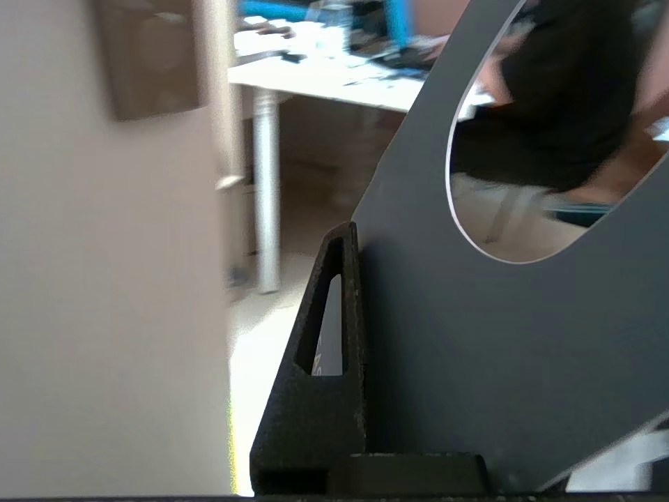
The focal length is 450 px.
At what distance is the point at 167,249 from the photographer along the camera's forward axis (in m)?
0.418

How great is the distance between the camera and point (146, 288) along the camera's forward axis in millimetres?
413

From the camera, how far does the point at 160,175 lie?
0.385 meters

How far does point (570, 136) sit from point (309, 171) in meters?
1.496

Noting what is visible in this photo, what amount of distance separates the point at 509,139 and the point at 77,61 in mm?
1142

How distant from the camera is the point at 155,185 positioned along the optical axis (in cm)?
38.4

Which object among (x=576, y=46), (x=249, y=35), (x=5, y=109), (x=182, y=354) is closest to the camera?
(x=5, y=109)

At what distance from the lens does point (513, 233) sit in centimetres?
189.0

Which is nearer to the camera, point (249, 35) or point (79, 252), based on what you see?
point (79, 252)

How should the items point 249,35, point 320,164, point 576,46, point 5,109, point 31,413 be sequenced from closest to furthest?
point 5,109 < point 31,413 < point 576,46 < point 249,35 < point 320,164

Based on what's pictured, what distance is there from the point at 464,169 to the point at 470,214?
0.705 metres

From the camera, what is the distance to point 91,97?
0.316 m

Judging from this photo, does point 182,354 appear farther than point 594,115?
No

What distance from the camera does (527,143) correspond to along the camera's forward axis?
1.210m

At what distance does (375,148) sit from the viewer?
5.930ft

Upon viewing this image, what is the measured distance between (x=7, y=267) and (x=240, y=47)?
1137mm

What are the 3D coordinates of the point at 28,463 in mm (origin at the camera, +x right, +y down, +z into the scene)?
(-253, 175, 373)

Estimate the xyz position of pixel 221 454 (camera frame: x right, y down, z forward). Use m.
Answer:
(-0.153, 0.278, 0.613)

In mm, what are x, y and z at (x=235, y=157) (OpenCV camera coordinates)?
(-278, -261, 1294)

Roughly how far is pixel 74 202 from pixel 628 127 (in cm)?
127.3

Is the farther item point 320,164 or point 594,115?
point 320,164

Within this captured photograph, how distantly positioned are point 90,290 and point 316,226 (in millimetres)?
1607

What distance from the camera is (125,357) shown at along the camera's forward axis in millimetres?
420
